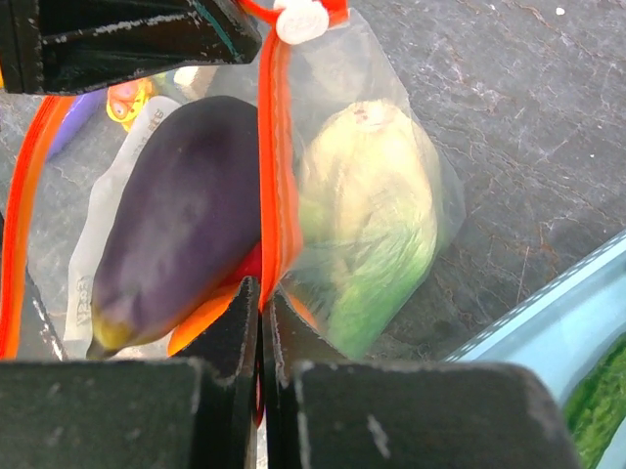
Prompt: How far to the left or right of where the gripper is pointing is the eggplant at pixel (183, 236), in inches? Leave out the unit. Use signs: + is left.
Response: +1.3

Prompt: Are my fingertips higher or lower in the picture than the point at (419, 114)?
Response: Lower.

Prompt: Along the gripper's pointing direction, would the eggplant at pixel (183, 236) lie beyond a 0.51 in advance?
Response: Yes.

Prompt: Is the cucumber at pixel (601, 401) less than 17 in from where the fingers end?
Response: Yes.

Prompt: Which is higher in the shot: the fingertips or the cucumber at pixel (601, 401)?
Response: The fingertips.

